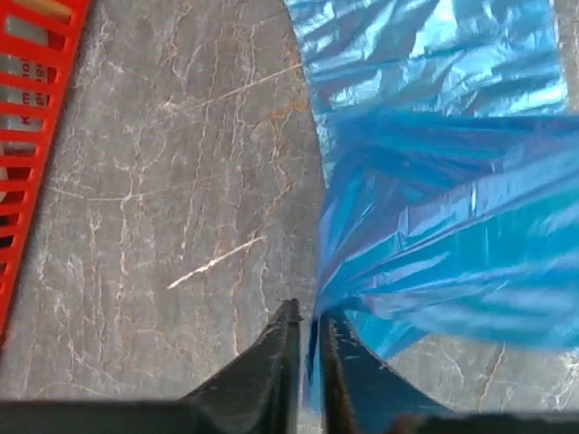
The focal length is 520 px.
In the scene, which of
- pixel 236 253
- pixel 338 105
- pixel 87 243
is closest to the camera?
pixel 338 105

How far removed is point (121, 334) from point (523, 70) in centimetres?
26.1

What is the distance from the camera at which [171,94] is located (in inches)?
11.42

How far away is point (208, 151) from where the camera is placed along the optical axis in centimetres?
28.4

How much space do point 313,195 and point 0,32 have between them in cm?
16.4

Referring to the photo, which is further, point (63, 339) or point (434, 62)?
point (63, 339)

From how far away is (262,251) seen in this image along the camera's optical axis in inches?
10.84

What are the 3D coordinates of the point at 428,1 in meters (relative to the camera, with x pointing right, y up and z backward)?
(0.063, 0.097, -0.234)

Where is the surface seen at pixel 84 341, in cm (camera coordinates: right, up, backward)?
(-12.8, -7.8, -32.5)

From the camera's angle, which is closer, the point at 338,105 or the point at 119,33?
the point at 338,105

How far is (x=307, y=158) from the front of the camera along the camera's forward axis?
26.3cm

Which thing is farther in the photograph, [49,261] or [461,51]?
[49,261]

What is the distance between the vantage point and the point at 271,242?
0.273m

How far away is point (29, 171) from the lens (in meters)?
0.306

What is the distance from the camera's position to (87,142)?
0.313m

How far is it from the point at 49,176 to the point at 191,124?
0.106 meters

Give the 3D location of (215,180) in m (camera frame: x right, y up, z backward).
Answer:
(-0.040, 0.019, -0.283)

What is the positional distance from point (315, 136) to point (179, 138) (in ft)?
0.259

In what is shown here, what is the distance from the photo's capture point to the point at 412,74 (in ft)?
0.782

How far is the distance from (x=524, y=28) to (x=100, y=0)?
0.747 ft

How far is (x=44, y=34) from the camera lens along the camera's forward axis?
0.276 m

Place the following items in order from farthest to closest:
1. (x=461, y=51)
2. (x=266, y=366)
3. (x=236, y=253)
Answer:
(x=236, y=253), (x=461, y=51), (x=266, y=366)
